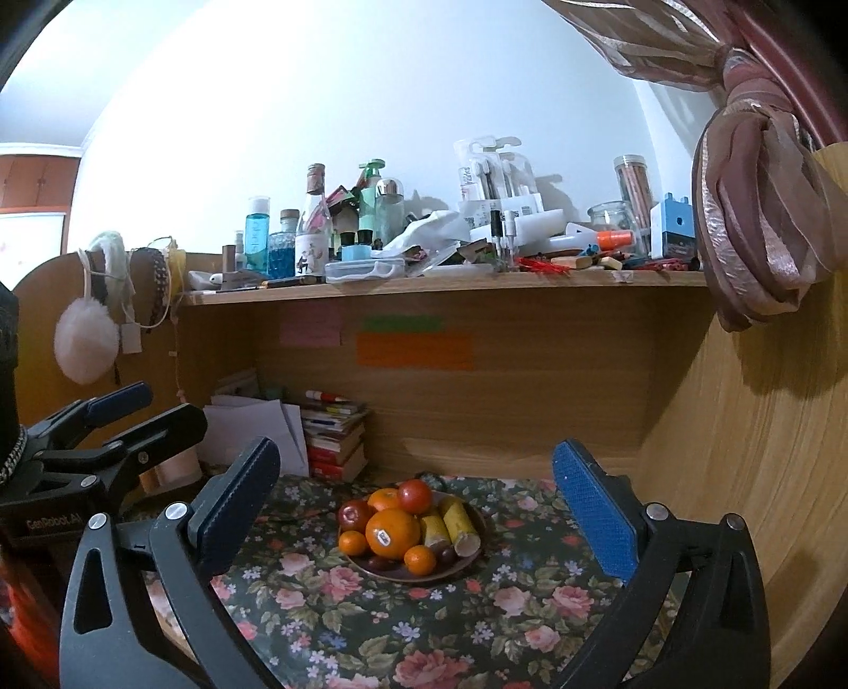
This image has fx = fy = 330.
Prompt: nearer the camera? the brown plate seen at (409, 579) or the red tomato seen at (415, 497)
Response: The brown plate.

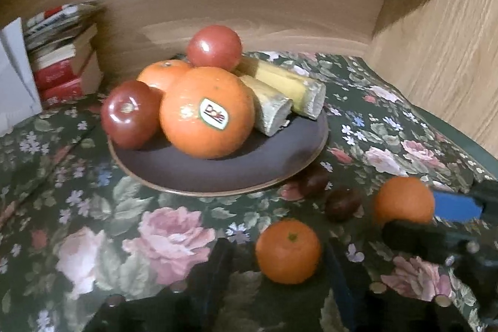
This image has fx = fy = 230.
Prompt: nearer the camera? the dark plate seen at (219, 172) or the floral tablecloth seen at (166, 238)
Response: The floral tablecloth.

